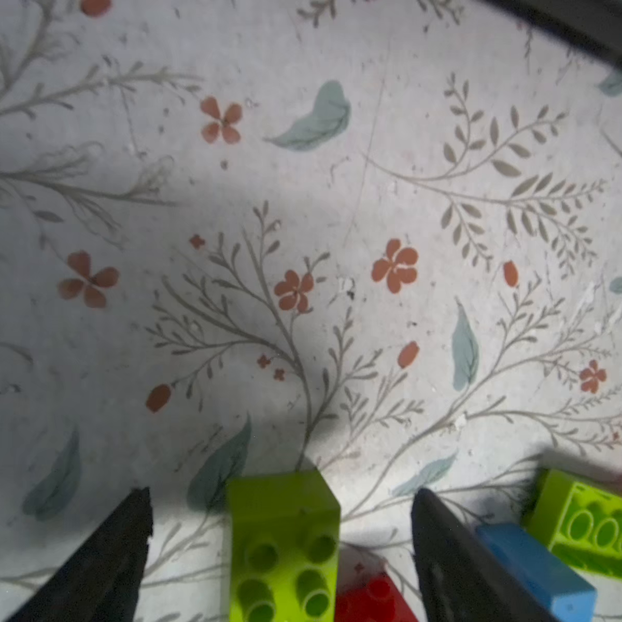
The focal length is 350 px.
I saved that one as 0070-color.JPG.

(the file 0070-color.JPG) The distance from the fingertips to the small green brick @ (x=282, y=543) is one centimetre.
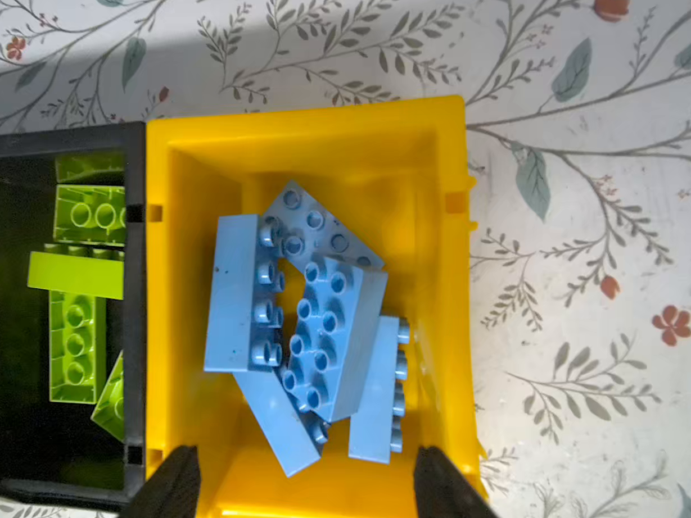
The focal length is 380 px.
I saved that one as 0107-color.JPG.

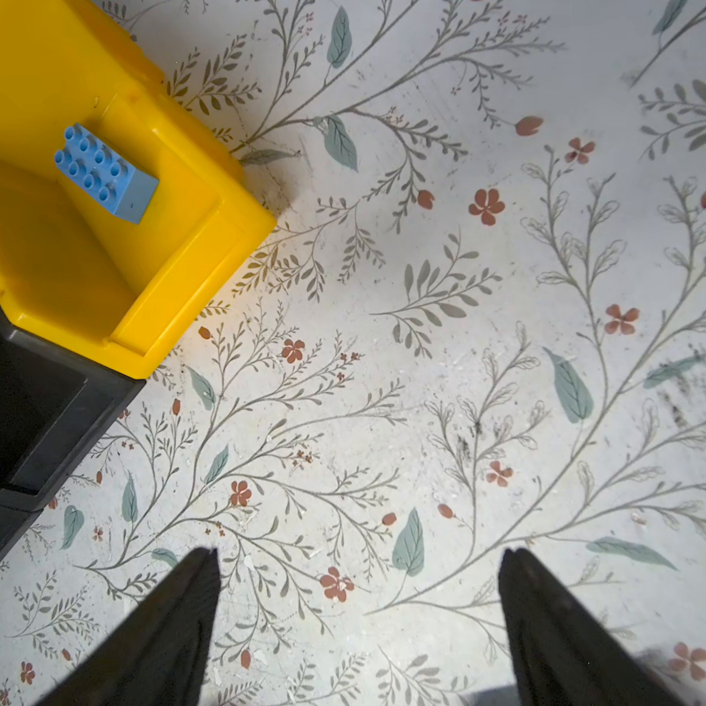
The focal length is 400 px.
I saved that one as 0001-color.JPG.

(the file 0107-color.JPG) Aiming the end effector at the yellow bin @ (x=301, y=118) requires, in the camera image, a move up.
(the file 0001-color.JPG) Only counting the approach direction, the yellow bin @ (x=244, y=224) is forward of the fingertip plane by fourteen centimetres.
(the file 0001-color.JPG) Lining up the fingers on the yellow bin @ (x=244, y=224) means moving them six centimetres left and five centimetres up.
